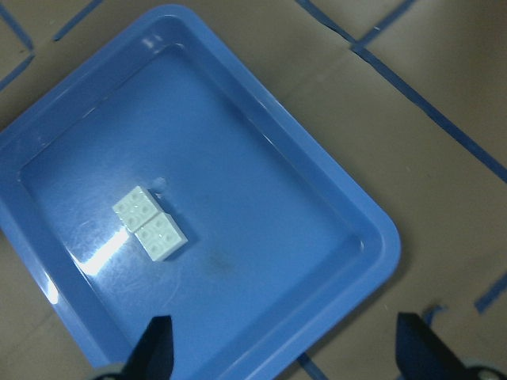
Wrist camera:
Operator: How wide does the hand have to open to take the block at (161, 237)?
Robot: Roughly 3 centimetres.
Operator: Guess how far the block at (161, 237) is from the lens.
Robot: Close to 33 centimetres.
